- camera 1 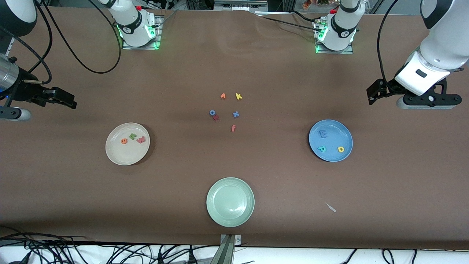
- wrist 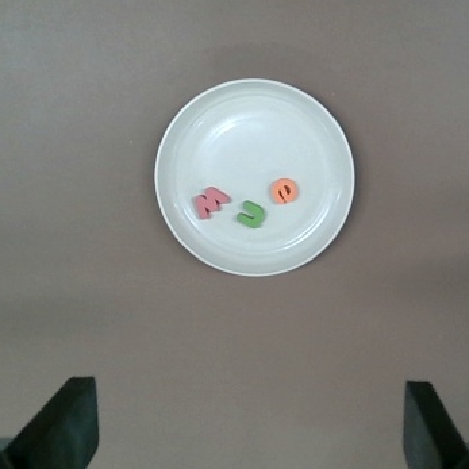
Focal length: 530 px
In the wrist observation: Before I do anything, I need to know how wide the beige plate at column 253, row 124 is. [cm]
19.9 cm.
